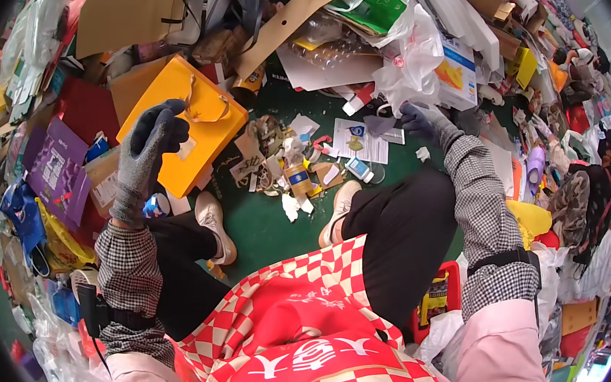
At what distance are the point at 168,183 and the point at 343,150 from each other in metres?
0.596

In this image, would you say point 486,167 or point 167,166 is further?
point 167,166

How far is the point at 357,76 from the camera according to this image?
0.712 meters

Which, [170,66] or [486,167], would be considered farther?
[170,66]

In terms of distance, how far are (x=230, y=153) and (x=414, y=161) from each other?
68.5 centimetres

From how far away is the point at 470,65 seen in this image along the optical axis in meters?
0.685

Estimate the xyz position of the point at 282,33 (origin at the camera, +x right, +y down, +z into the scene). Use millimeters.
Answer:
(-80, -516, 620)

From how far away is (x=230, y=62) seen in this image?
0.708 meters

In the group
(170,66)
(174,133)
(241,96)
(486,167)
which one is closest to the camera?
(174,133)

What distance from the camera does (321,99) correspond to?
820 mm

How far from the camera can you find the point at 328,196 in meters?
0.771

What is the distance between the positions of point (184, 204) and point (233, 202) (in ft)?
0.606

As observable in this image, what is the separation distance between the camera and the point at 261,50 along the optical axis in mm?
663

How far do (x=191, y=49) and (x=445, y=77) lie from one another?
96.5 cm

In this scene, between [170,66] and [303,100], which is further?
[303,100]

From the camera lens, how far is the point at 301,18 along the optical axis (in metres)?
0.578

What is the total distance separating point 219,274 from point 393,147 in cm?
76.7

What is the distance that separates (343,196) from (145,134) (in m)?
0.598

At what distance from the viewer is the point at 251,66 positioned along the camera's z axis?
69.1 centimetres

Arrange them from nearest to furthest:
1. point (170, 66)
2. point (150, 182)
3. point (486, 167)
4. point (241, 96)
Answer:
1. point (150, 182)
2. point (486, 167)
3. point (170, 66)
4. point (241, 96)

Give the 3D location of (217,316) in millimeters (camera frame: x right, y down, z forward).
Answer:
(-149, 211, 324)

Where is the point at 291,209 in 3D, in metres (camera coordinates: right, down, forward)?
(-0.047, 0.060, 0.746)

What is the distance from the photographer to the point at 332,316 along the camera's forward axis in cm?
28.7
